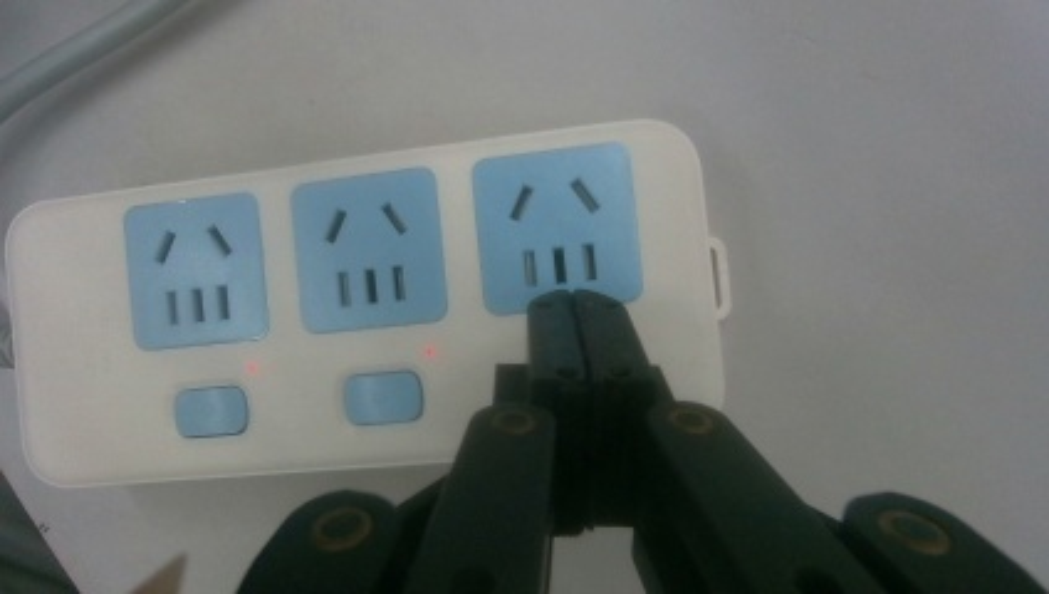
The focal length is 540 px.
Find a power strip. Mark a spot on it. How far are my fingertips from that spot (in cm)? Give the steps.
Where the fingertips would meet: pixel (566, 328), depth ~ 11.2 cm
Power strip: pixel (268, 315), depth ~ 12.2 cm
Forward = object depth - fingertip depth = 12.2 - 11.2 = 1.0 cm
Right of the fingertips ~ -6.7 cm
Down from the fingertips ~ -0.2 cm
Distance = sqrt(forward**2 + right**2 + down**2) = sqrt(1.0**2 + (-6.7)**2 + (-0.2)**2) = 6.8 cm
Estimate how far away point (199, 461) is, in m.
0.124
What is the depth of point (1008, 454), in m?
0.134
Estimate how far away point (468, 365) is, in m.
0.118
